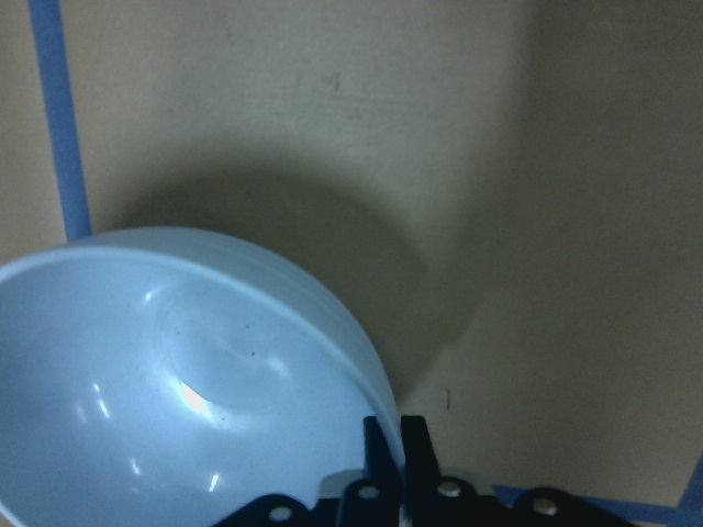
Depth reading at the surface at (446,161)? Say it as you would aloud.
seven inches
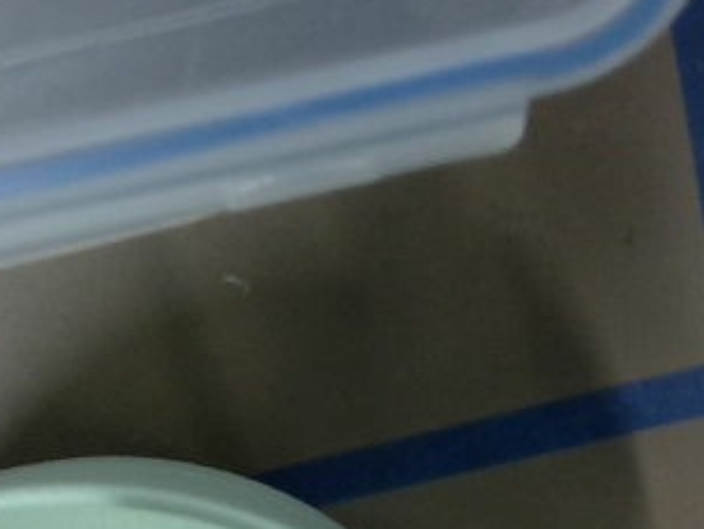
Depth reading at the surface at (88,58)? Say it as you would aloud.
seven inches
